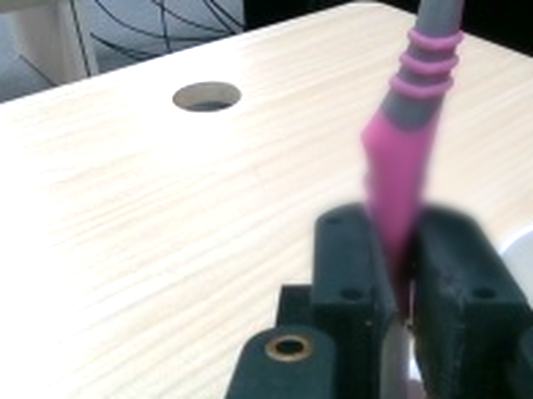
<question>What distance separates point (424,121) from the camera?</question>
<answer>I'd estimate 0.087 m.</answer>
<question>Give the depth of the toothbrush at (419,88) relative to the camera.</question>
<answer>Somewhere near 0.086 m.</answer>
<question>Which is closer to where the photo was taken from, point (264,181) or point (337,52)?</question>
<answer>Point (264,181) is the nearer one.</answer>
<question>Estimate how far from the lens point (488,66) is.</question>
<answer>Close to 0.491 m.</answer>
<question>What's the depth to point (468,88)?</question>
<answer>0.454 m, roughly.</answer>
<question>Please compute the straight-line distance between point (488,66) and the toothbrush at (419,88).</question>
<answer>Roughly 0.449 m.</answer>
